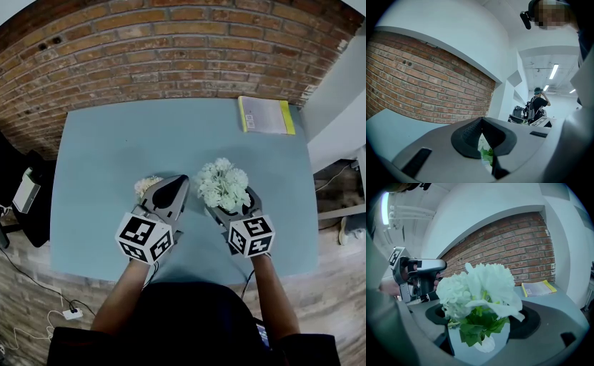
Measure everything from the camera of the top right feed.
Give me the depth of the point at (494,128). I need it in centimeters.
It's roughly 7.0 centimeters from the lens.

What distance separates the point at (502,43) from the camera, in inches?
It's roughly 30.7 inches from the lens.

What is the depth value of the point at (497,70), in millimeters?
Estimated at 689 millimeters.

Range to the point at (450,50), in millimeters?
361 millimeters.

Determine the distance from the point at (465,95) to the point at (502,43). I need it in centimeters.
Best guess: 112.7 centimeters.

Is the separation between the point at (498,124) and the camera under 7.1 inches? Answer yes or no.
Yes

